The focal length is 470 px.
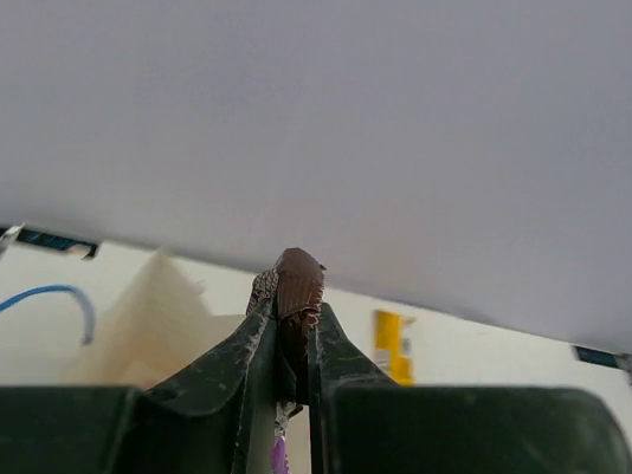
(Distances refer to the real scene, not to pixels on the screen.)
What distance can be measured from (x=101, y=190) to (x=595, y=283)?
778 millimetres

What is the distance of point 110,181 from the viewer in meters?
0.62

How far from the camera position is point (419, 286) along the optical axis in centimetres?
78.2

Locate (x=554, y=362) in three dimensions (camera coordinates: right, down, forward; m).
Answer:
(0.441, 0.232, 0.845)

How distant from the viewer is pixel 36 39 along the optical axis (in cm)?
48.0

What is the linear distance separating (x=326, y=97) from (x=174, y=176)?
9.11 inches

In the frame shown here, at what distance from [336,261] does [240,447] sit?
66.8 cm

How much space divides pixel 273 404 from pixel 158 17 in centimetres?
45.3

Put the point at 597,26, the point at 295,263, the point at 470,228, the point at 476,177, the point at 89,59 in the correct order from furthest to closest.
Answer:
the point at 470,228
the point at 476,177
the point at 89,59
the point at 597,26
the point at 295,263

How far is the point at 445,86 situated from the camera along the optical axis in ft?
1.68

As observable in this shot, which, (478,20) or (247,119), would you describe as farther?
(247,119)

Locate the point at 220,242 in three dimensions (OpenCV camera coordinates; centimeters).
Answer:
(-14.6, 1.0, 71.4)

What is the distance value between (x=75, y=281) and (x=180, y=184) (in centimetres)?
20.8

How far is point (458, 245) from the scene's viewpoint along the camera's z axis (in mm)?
701

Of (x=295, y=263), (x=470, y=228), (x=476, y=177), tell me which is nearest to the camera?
(x=295, y=263)

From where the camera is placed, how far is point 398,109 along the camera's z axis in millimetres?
533

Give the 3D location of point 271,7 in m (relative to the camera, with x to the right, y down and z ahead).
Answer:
(-0.043, -0.220, 0.455)

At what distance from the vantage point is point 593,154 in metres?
0.57

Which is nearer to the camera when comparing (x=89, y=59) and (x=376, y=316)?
(x=89, y=59)

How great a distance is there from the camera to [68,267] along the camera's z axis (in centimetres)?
65.9

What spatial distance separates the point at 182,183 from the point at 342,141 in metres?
0.22

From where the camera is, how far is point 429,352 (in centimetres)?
76.5

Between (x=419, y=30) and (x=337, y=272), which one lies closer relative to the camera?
(x=419, y=30)
